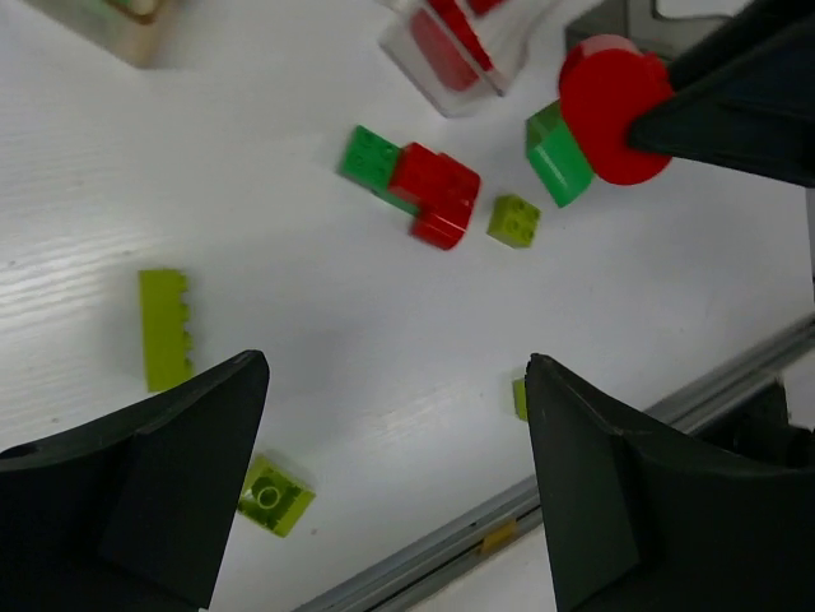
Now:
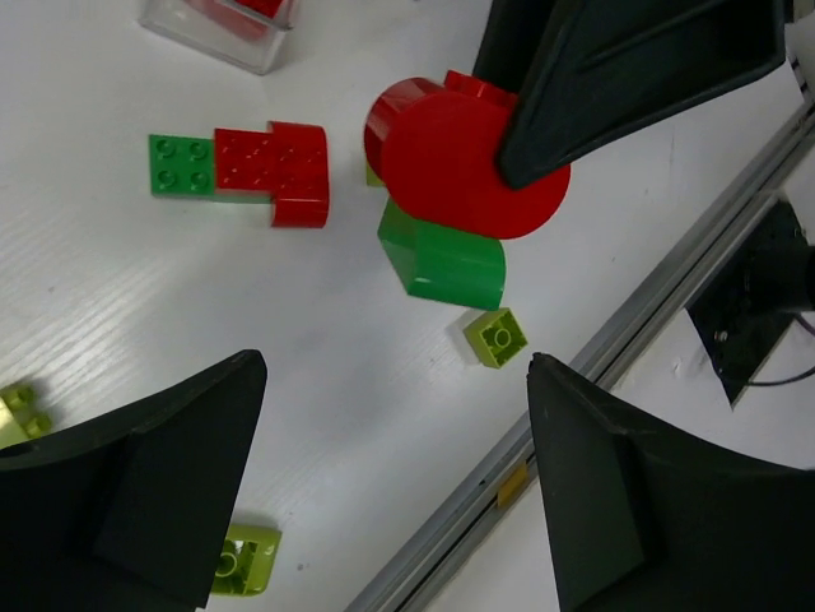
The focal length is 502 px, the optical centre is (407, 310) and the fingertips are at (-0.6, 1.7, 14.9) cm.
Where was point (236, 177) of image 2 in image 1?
[413, 184]
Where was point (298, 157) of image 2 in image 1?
[458, 189]
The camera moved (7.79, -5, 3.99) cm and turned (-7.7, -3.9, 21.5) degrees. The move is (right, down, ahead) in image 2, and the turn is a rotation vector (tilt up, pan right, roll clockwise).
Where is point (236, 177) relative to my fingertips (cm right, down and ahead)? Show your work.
Match in image 1: (413, 184)
Lens distortion: small
Corrected for the turn = (413, 184) rotated by (7.7, 3.9, -21.5) degrees = (386, 111)
Shift in x = 386 − 236 = 150 px
Pixels from centre = 386 − 407 = -21 px
Depth = (focal length × move right − pixels from centre × move ahead) / shift = (502 × 7.79 − (-21) × 3.99) / 150 = (3910.58 − (-83.79)) / 150 = 3994.37 / 150 = 26.6 cm
Right of the camera = (x − centre x) × depth / focal length = (236 − 407) × 26.6 / 502 = -9.1 cm
Down from the camera = (y − centre y) × depth / focal length = (177 − 310) × 26.6 / 502 = -7.0 cm
From the fingertips = (right, down, depth) − fingertips = (-9.1, -7.0, 26.6) − (-0.6, 1.7, 14.9) = (-8.5, -8.7, 11.7) cm
Between the fingers? no
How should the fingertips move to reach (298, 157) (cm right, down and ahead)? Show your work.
Match in image 1: (458, 189)
Lens distortion: small
Corrected for the turn = (458, 189) rotated by (7.7, 3.9, -21.5) degrees = (432, 98)
Shift in x = 432 − 298 = 134 px
Pixels from centre = 432 − 407 = 25 px
Depth = (focal length × move right − pixels from centre × move ahead) / shift = (502 × 7.79 − 25 × 3.99) / 134 = (3910.58 − 99.75) / 134 = 3810.83 / 134 = 28.4 cm
Right of the camera = (x − centre x) × depth / focal length = (298 − 407) × 28.4 / 502 = -6.2 cm
Down from the camera = (y − centre y) × depth / focal length = (157 − 310) × 28.4 / 502 = -8.7 cm
From the fingertips = (right, down, depth) − fingertips = (-6.2, -8.7, 28.4) − (-0.6, 1.7, 14.9) = (-5.6, -10.4, 13.5) cm
Between the fingers? no
